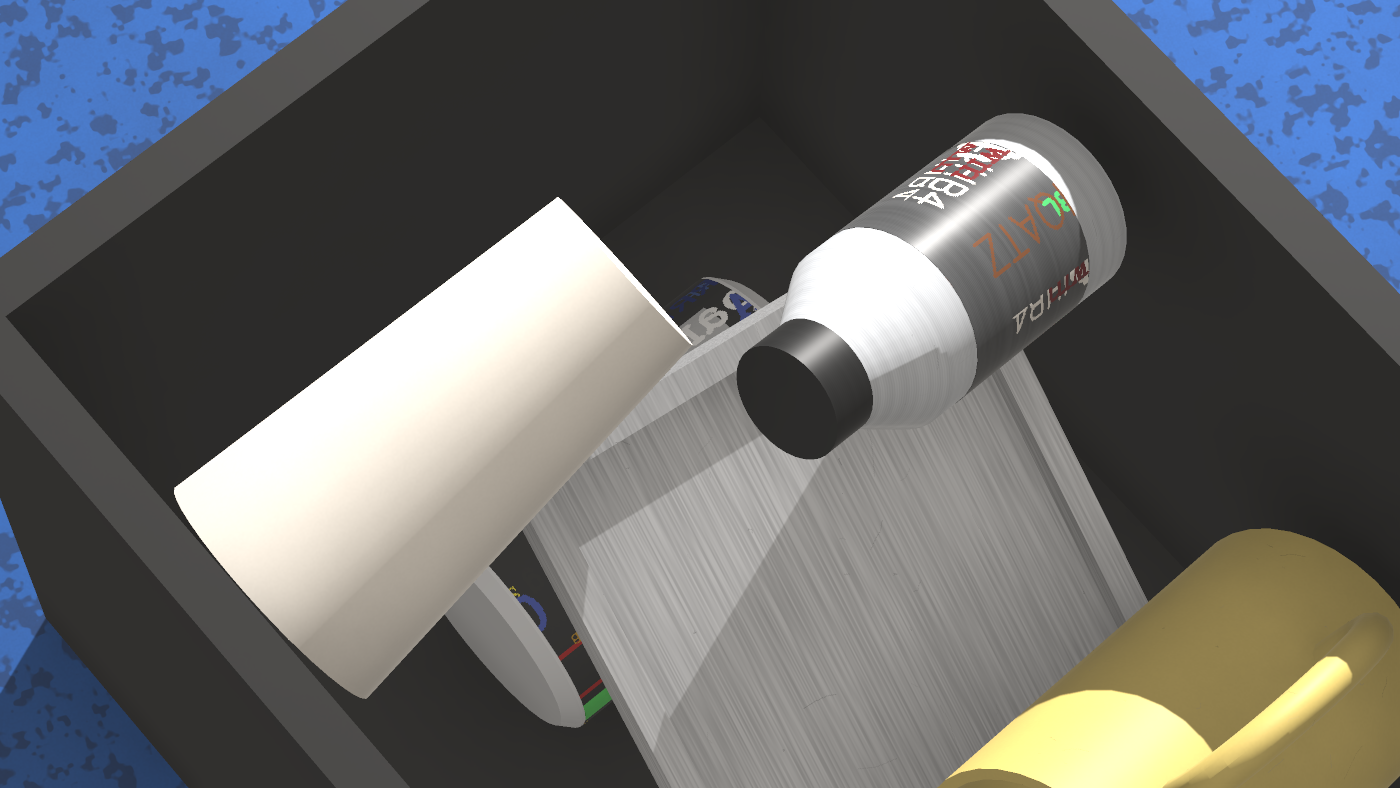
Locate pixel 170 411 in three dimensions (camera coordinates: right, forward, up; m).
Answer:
(-0.134, 1.129, -0.004)

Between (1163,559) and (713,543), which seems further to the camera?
(1163,559)

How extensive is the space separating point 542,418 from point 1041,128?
146 mm

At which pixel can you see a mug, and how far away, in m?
(1224, 684), 1.059 m

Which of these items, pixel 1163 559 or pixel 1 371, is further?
pixel 1163 559

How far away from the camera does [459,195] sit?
1155 millimetres

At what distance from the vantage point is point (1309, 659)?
107.2 centimetres

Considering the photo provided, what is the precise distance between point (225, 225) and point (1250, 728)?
10.63 inches

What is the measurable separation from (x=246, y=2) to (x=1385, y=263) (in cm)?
33.6

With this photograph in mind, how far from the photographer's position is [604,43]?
1144mm

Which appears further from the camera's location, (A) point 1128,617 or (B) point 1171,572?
(B) point 1171,572

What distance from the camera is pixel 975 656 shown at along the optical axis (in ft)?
3.624

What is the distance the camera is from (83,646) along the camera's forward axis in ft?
3.899

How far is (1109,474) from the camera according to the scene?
1.226 metres

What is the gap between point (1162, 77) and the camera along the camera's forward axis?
104.0 cm

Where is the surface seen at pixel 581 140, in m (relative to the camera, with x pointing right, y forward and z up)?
(-0.032, 1.187, 0.068)

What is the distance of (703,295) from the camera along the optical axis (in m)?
1.185

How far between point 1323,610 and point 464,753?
0.823 ft
